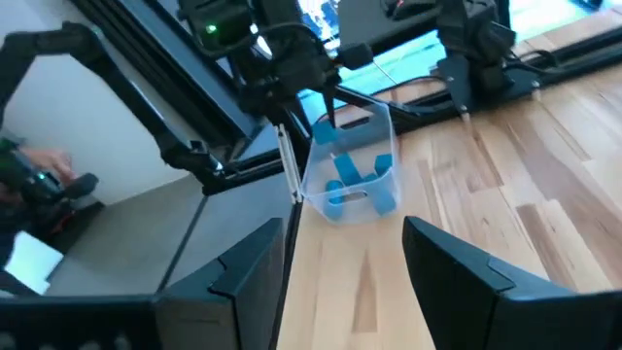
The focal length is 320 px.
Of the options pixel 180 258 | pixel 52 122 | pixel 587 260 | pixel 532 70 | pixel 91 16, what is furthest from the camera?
pixel 52 122

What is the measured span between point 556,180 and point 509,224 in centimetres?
8.5

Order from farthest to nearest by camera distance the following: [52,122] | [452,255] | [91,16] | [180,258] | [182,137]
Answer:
[52,122], [91,16], [180,258], [182,137], [452,255]

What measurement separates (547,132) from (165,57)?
279.9cm

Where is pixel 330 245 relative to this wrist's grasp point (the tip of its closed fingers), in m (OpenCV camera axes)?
(0.010, 0.087, 0.371)

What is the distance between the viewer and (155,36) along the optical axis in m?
2.47

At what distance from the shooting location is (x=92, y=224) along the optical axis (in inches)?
129.68

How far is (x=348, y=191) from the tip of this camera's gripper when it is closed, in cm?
33.0

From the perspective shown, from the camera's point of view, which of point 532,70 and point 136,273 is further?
point 136,273

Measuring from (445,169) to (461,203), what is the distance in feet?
0.24

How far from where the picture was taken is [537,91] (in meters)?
0.50

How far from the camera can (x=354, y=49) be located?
41.0cm

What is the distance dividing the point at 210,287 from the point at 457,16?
1.796ft

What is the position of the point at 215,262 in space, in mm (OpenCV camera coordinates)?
(-24, 20, 73)

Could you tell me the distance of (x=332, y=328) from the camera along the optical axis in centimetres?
38.5

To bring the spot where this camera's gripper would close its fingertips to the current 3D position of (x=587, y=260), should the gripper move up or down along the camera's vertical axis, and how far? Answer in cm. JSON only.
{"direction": "down", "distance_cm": 6.6}

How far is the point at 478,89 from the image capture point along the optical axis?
544mm

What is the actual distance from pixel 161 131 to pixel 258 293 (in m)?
0.64

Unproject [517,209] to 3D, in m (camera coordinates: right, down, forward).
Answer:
(0.246, 0.042, 0.385)

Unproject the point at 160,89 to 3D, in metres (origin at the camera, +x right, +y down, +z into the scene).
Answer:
(-1.393, -0.763, 2.788)

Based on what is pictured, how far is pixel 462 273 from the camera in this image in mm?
70

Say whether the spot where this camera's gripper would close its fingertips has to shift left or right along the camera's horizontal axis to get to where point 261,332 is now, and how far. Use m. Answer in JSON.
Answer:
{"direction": "left", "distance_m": 0.024}

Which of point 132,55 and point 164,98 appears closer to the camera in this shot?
point 132,55

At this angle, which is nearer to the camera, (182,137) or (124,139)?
(182,137)

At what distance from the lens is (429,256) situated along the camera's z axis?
8.5 centimetres

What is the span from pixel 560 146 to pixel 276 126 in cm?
45.6

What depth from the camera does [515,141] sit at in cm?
46.2
